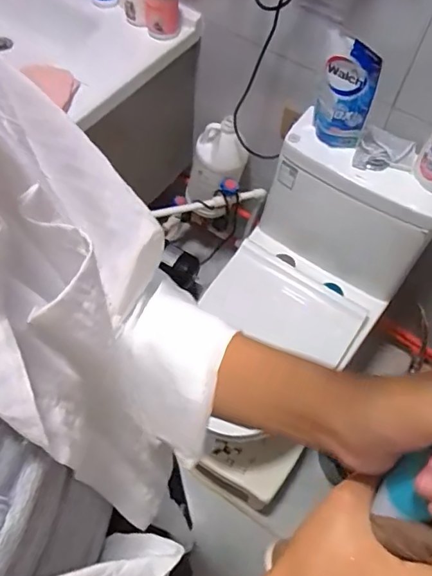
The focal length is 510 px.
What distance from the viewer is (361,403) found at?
0.849 ft

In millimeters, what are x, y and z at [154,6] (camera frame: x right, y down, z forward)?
(-137, -628, 1095)

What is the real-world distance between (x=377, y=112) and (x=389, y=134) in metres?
0.080

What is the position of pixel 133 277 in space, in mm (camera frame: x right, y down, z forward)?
(-58, -8, 359)

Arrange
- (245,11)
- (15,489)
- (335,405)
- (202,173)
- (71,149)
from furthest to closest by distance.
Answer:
(202,173) → (245,11) → (71,149) → (335,405) → (15,489)

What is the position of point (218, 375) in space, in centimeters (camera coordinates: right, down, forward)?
(0.2, 5.7, 33.3)

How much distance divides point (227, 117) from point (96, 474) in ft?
3.547

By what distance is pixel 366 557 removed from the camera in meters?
0.277

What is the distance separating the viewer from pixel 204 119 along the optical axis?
1.326 metres

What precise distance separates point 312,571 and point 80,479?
161 mm

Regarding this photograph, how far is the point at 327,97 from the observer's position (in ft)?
3.356

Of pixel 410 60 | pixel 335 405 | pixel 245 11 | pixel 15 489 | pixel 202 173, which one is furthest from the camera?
pixel 202 173

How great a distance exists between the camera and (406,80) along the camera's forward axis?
1032 mm

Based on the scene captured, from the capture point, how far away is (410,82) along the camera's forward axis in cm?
103.0

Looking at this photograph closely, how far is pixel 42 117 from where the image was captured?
0.313 metres

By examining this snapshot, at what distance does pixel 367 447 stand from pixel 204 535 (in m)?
1.261

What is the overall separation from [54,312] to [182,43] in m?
1.161

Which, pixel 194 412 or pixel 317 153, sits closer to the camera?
pixel 194 412

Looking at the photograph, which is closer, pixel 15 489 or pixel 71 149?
pixel 15 489

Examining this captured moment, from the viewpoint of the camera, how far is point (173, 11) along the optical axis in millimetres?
1113

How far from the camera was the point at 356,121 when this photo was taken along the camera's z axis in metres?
1.021

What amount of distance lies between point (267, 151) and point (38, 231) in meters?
1.182

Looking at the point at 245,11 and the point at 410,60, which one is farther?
the point at 245,11
